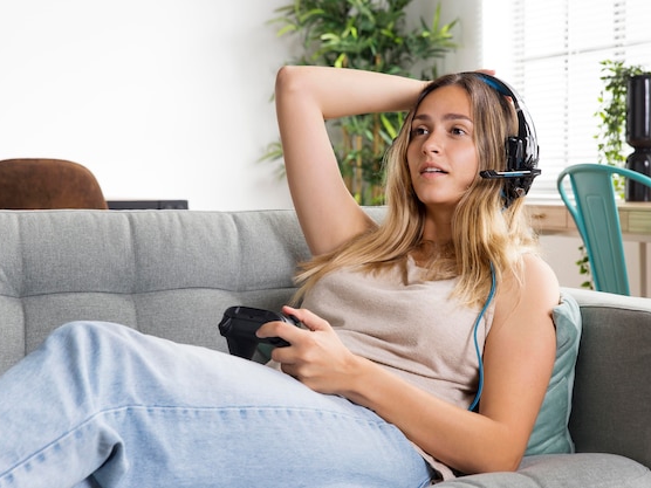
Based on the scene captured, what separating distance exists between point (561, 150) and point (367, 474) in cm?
316

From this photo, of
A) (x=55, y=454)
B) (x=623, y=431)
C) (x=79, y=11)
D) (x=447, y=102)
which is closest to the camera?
(x=55, y=454)

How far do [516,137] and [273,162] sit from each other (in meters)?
3.13

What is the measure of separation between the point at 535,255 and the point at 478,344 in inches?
8.3

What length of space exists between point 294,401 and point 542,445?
0.45 metres

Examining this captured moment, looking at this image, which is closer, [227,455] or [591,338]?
[227,455]

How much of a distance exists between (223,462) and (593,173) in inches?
72.4

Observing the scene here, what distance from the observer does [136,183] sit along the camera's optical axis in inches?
166

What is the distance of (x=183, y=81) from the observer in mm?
4293

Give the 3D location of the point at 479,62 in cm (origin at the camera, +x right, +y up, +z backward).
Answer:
(75, 88, -432)

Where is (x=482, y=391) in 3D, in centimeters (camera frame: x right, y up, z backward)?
(23, -22, -131)

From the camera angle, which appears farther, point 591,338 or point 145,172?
point 145,172

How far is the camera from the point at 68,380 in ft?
3.24

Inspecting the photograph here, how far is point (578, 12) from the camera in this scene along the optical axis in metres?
3.93

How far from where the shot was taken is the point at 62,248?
1.52 meters

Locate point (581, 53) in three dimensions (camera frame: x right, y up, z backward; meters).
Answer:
(1.14, 0.85, -3.94)

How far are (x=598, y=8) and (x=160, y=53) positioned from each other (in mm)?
2008

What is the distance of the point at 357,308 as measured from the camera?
1451 millimetres

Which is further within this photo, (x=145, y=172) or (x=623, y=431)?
(x=145, y=172)

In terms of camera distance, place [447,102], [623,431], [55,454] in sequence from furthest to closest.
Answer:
[447,102] > [623,431] > [55,454]

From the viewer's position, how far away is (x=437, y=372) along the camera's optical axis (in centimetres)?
135

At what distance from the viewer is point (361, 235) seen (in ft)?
5.44

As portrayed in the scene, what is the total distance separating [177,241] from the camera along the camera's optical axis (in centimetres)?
161
